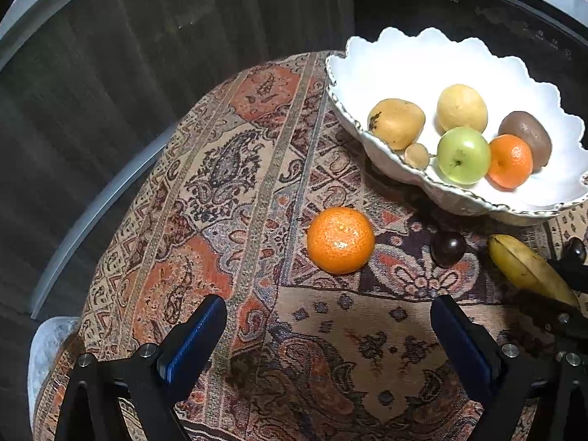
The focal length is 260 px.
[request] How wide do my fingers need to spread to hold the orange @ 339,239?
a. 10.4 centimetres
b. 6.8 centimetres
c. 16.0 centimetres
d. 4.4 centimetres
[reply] d
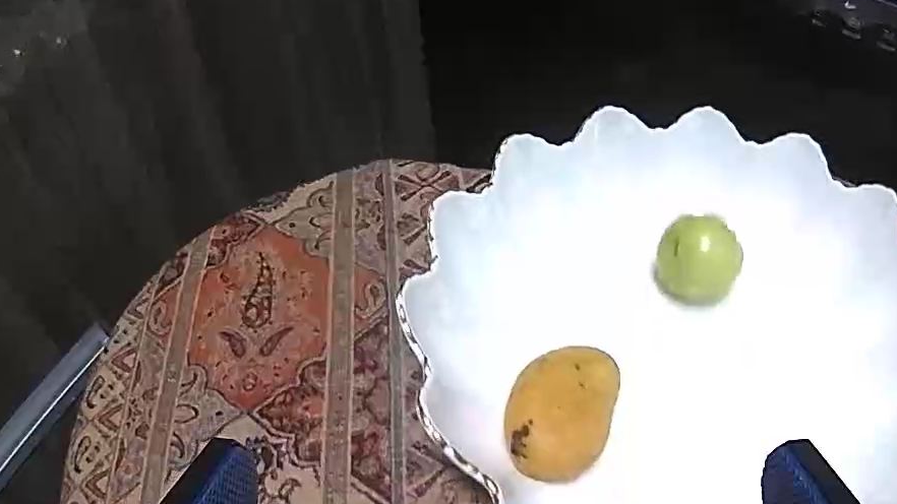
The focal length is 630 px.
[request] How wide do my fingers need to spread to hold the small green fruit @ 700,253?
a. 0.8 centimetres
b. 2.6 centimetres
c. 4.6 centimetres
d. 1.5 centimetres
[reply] c
